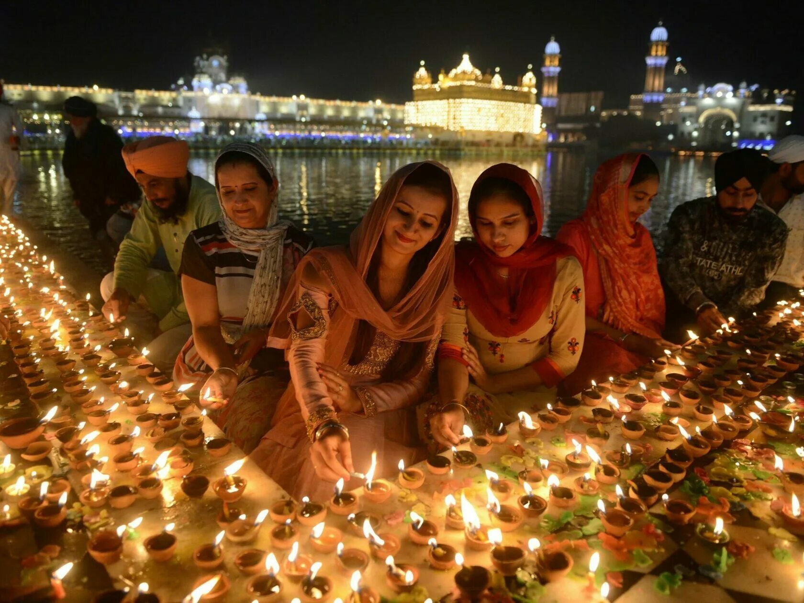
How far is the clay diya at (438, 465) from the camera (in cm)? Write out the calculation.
Edges: (426, 463), (451, 463)
Actual size ≈ 8.3 cm
Apparent size = 451 - 426 = 25 px
Focal length ≈ 520 px
Depth = focal length * actual size / apparent size = 520 * 8.3 / 25 = 172.6 cm
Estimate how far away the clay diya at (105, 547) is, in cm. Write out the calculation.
Edges: (105, 529), (105, 565)
Actual size ≈ 9.2 cm
Apparent size = 565 - 529 = 36 px
Depth = focal length * actual size / apparent size = 520 * 9.2 / 36 = 132.9 cm
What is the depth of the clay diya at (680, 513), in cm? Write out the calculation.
Edges: (664, 512), (696, 512)
Actual size ≈ 9.3 cm
Apparent size = 696 - 664 = 32 px
Depth = focal length * actual size / apparent size = 520 * 9.3 / 32 = 151.1 cm
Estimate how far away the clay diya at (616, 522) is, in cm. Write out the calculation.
Edges: (601, 521), (634, 521)
Actual size ≈ 9.2 cm
Apparent size = 634 - 601 = 33 px
Depth = focal length * actual size / apparent size = 520 * 9.2 / 33 = 145.0 cm
